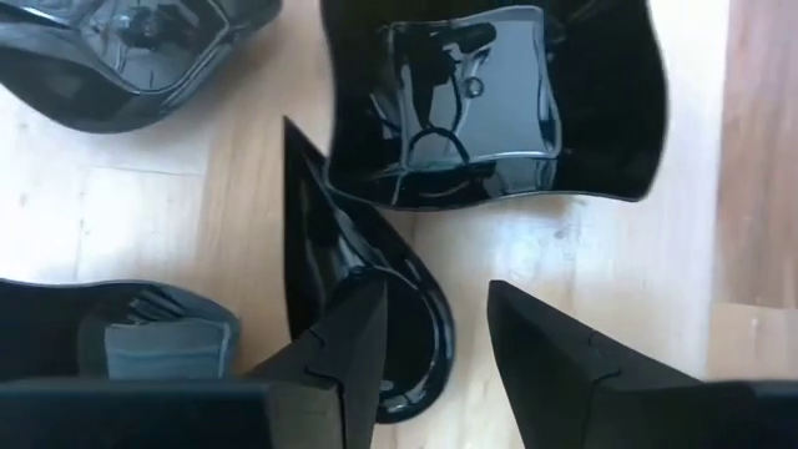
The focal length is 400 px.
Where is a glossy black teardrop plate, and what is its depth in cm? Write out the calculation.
Location: (347, 248)
Endpoints: (291, 329), (394, 229)
Span in pixels = √((394 − 291)² + (329 − 229)²) = 144 px
Physical span ≈ 4.6 cm
Depth = focal length × physical span / span in pixels = 400 × 4.6 / 144 = 12.8 cm
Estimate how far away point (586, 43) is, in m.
0.117
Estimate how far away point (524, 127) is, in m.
0.128
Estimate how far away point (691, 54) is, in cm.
13.7
